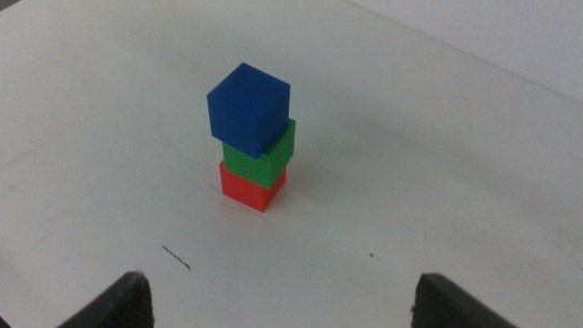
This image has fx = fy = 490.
- What 3D move in camera directions (left/right, up/down, forward/back) takes the green cube @ [262, 169] to the position of the blue cube @ [250, 98]?
A: left 1.1 cm, down 5.7 cm, back 4.7 cm B: left 1.1 cm, up 5.7 cm, back 4.7 cm
- B
- Is the blue cube @ [250, 98] skinnier than 20 cm?
A: No B: Yes
- B
